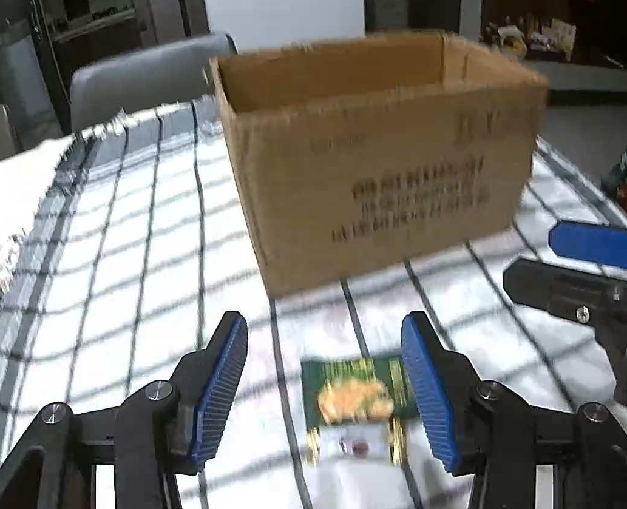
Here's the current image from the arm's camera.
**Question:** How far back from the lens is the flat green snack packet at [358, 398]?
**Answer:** Depth: 21.8 cm.

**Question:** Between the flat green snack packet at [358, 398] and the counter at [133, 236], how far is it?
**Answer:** I get 28.1 cm.

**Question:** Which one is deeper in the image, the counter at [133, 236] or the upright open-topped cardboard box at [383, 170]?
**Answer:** The counter is more distant.

